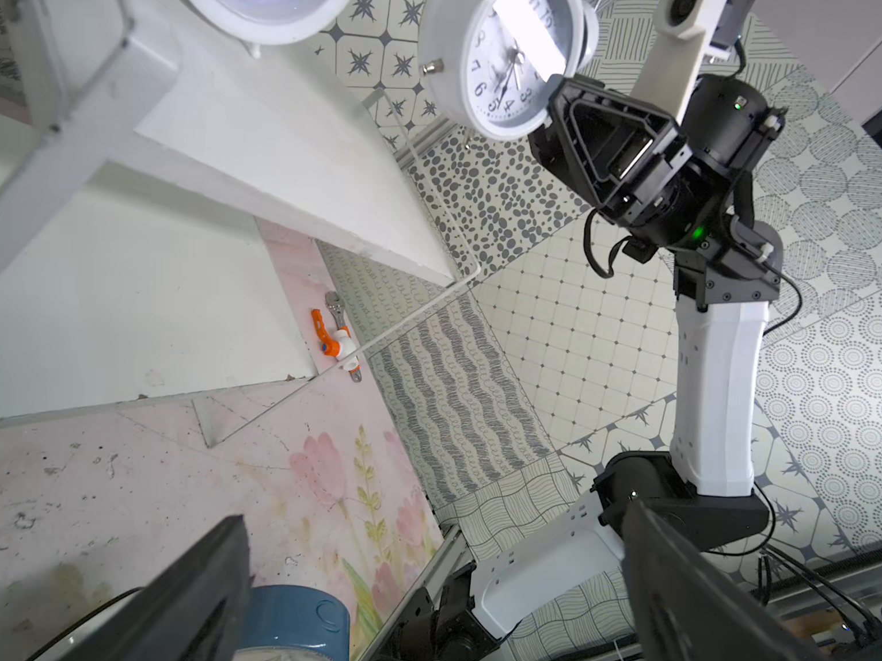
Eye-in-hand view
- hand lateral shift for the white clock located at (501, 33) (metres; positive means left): -0.033
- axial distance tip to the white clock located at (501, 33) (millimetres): 178
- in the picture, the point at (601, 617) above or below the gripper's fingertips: below
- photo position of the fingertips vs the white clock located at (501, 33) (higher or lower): lower
